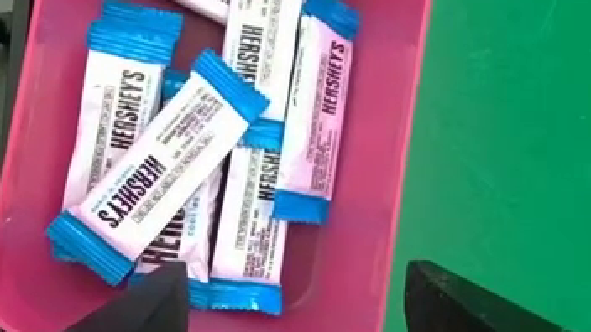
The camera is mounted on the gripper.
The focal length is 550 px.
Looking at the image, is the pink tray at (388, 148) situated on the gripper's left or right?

Right

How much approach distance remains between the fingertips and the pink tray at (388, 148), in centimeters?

9.0 centimeters

